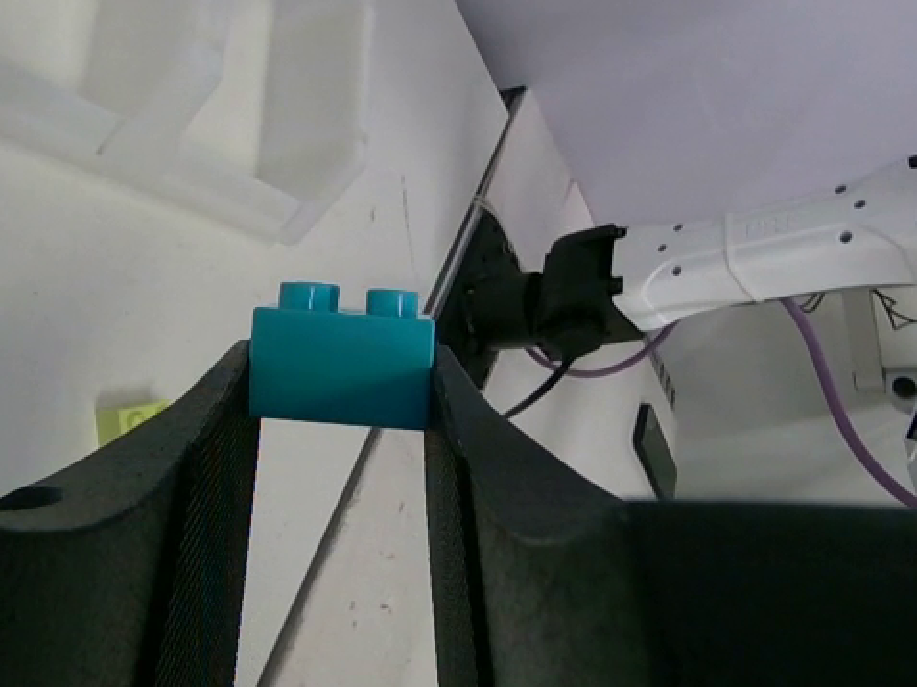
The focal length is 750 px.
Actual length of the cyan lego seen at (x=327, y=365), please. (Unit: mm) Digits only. 31
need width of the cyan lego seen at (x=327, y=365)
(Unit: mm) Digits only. 19
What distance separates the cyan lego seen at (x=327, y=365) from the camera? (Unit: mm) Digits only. 128
